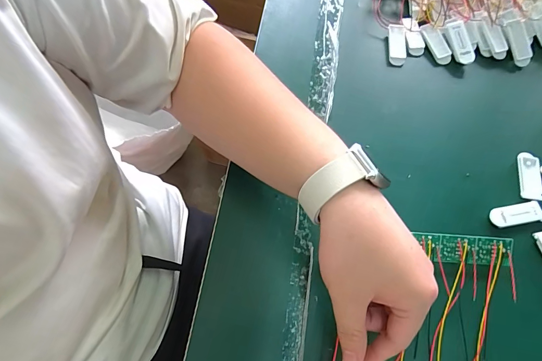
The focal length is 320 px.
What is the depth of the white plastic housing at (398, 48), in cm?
40.9
